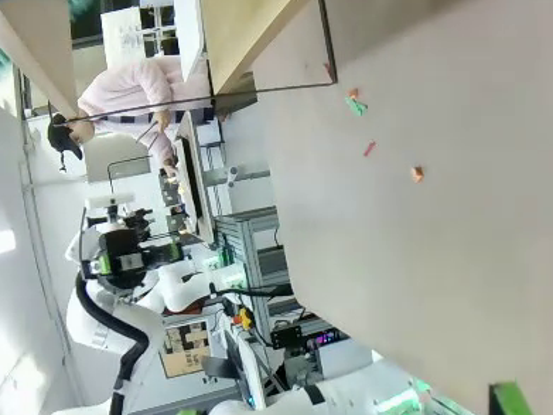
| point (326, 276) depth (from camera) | 0.85 m |
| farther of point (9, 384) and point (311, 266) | point (9, 384) |
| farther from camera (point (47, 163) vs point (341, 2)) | point (47, 163) |
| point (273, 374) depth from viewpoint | 2.71 m |
